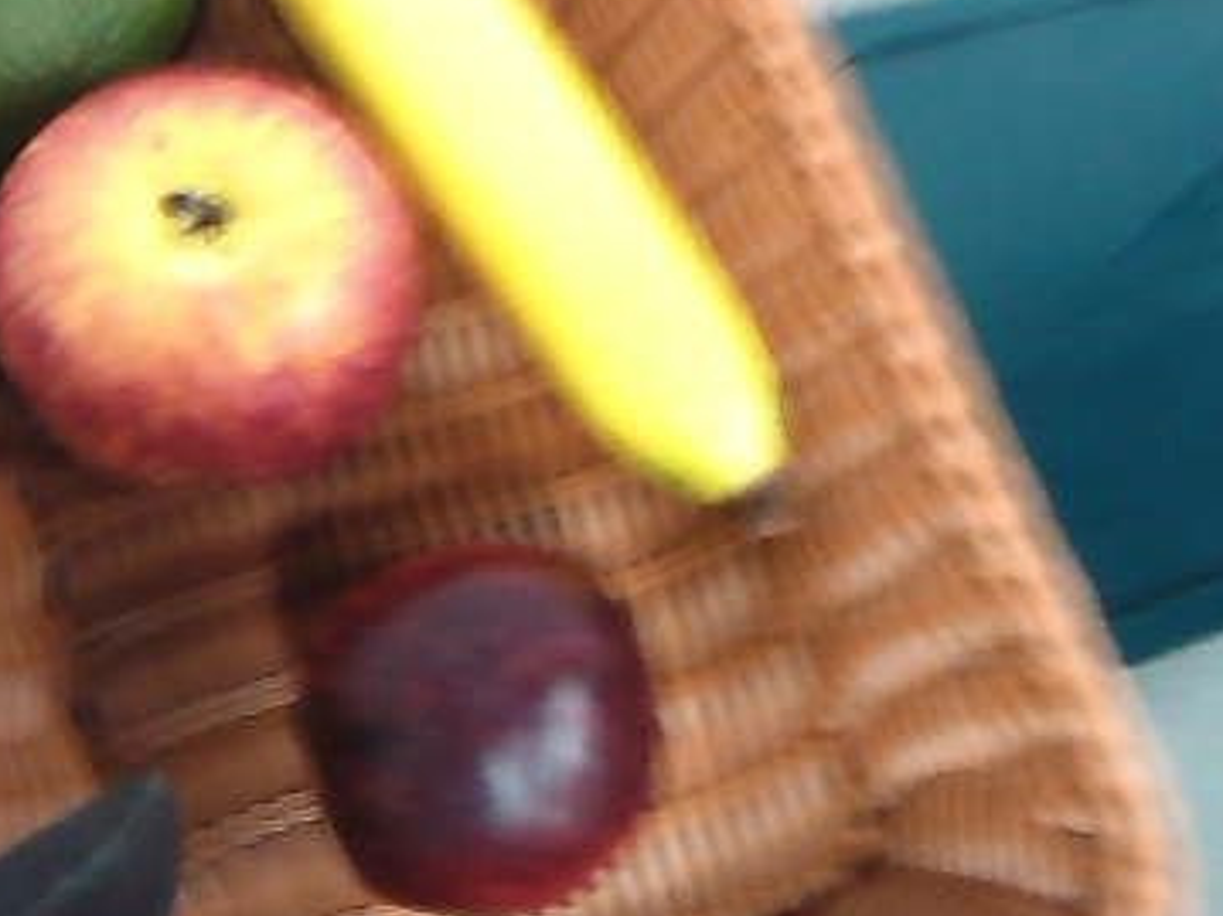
<question>Treating the picture as a map oriented with north at the top, which is further south: the banana or the plum?
1) the banana
2) the plum</question>
<answer>2)</answer>
<question>If sunlight bounced off a mirror at the banana and landed on the red-yellow fruit at [206, 277], which way in the frame would the reflected light travel, right or left?
1) right
2) left</question>
<answer>2)</answer>
<question>If the box drawn around the plum is expanded until it covers the red-yellow fruit at [206, 277] too, which vertical edge of the box stays where it was, the left or right one?
1) left
2) right</question>
<answer>2)</answer>
